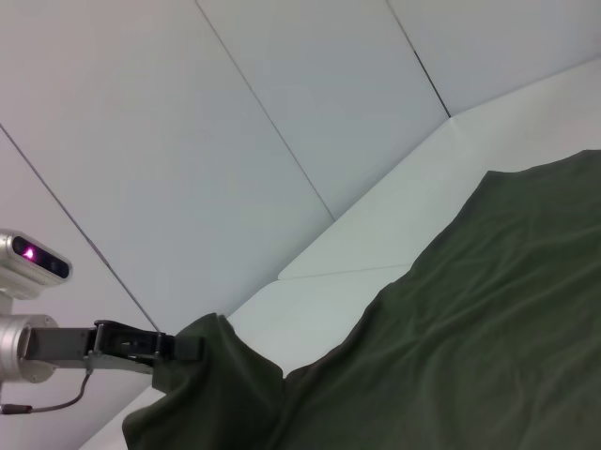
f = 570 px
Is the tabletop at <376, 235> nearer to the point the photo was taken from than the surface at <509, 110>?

yes

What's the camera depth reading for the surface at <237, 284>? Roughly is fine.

97 centimetres

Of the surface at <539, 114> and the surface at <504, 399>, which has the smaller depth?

the surface at <504, 399>

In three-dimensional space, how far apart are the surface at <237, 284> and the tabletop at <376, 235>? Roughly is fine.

27 centimetres

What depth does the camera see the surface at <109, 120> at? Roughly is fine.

89 centimetres

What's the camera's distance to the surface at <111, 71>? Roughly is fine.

90 centimetres

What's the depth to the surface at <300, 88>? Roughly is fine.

108 centimetres

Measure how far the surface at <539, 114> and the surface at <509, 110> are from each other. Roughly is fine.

13 centimetres

